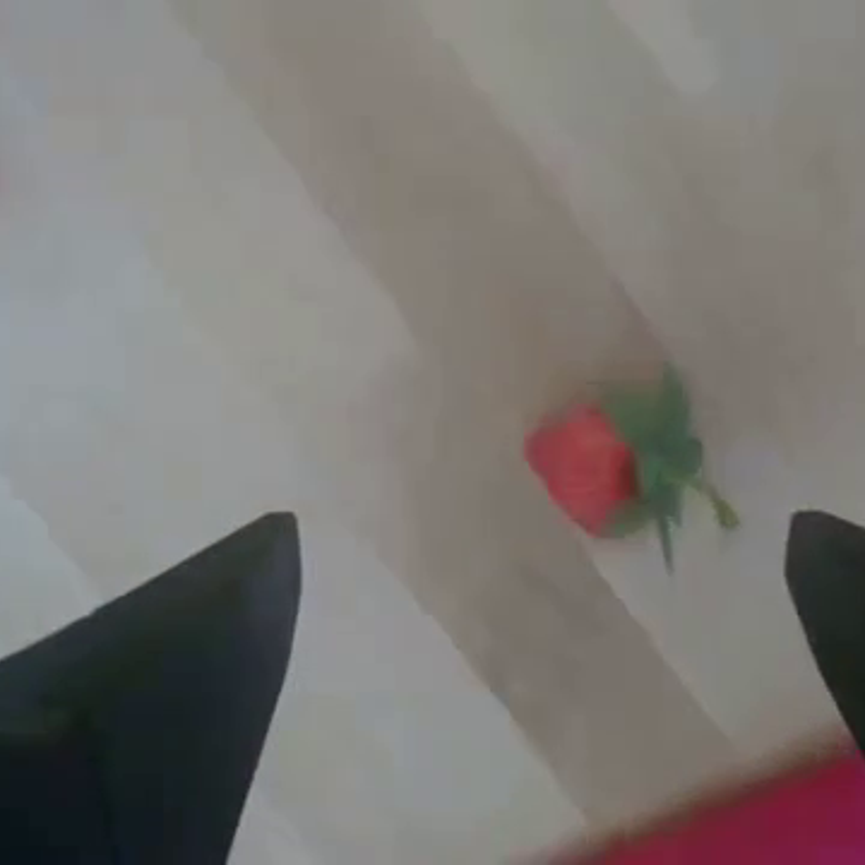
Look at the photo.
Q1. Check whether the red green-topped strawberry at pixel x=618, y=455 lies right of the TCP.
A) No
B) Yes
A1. B) Yes

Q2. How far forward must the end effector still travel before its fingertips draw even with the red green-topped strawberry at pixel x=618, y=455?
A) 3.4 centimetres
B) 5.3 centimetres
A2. B) 5.3 centimetres

